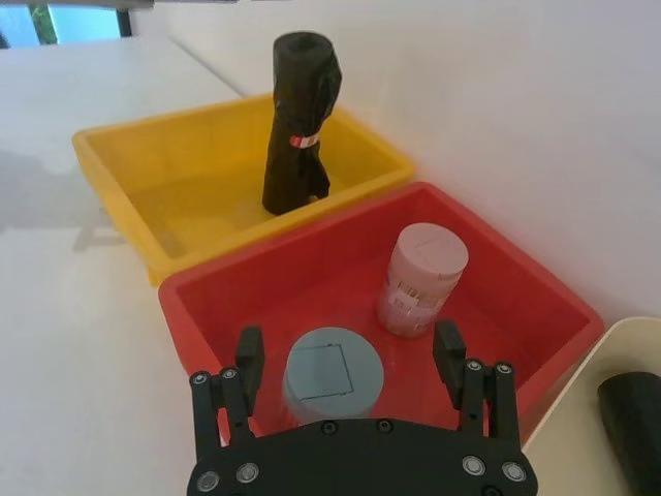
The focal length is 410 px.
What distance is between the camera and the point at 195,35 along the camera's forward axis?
608 mm

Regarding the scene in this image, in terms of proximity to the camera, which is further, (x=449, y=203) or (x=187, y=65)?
(x=187, y=65)

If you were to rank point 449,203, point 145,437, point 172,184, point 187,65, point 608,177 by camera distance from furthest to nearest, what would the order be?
point 187,65, point 172,184, point 449,203, point 608,177, point 145,437

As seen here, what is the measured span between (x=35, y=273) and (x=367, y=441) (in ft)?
1.038

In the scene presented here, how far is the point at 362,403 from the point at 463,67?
0.269 meters

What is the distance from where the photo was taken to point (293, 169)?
348 mm

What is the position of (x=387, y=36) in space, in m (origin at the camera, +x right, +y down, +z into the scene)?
(0.050, -0.189, 0.361)

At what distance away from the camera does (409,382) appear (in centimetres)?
29.2

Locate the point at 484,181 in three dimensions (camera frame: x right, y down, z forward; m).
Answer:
(0.131, -0.057, 0.347)

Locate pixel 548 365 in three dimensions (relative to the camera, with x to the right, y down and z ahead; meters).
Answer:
(0.130, 0.070, 0.241)

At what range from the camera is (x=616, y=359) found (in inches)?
11.38

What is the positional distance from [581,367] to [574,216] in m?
0.122

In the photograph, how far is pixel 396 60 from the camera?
1.194 feet

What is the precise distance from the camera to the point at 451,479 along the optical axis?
9.7 cm

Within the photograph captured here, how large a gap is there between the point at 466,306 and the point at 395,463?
10.32 inches

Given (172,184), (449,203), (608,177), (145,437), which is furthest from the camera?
(172,184)

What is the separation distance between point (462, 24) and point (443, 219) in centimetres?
15.1

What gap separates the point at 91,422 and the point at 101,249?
0.143m

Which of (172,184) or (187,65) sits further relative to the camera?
(187,65)

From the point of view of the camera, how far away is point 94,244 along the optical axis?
337mm

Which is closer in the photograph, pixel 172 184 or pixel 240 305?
pixel 240 305

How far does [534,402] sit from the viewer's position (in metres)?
0.220

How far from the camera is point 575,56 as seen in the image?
261 millimetres
